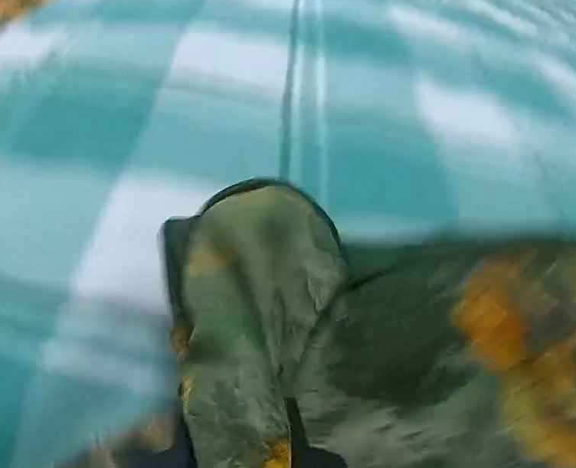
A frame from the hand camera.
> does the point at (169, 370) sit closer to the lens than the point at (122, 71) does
yes
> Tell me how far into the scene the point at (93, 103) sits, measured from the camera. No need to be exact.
0.27 metres
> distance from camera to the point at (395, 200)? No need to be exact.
0.24 metres
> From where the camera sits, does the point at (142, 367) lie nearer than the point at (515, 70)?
yes
